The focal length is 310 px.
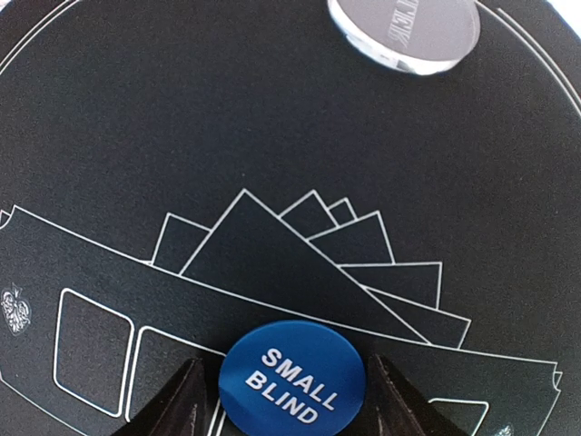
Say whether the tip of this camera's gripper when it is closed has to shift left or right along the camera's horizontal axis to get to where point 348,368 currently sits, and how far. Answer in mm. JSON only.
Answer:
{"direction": "right", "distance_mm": 19}

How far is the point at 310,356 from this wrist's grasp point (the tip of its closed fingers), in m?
0.012

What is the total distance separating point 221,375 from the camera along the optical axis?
0.291 feet

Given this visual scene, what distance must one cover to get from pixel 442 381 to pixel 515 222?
65 mm

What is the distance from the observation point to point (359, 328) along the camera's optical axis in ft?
0.312

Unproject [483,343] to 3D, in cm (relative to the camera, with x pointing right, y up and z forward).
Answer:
(7.5, -4.8, 9.5)

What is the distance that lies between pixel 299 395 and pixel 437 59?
4.79 inches

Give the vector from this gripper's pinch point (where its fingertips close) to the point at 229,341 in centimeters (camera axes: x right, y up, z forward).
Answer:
(-1.9, 1.1, 0.1)

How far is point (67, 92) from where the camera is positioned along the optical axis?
3.84 inches

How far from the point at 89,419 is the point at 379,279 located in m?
0.127

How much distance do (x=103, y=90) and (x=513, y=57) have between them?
0.168 meters

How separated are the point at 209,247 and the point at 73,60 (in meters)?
0.097

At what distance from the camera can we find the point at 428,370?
9.5 centimetres

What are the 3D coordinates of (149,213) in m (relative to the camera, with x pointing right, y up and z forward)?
(-0.044, 0.001, 0.096)

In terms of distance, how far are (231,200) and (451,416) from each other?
11.7cm

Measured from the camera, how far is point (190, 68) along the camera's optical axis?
98mm

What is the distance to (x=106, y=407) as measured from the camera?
94mm

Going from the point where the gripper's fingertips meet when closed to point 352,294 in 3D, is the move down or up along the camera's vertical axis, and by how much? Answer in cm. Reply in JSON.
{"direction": "up", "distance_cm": 2.7}

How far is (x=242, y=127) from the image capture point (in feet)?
0.318

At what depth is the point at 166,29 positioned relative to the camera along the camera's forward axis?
9.8 centimetres

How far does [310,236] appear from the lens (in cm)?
9.6

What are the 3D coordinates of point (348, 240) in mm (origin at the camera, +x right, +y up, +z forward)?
(20, -8, 96)
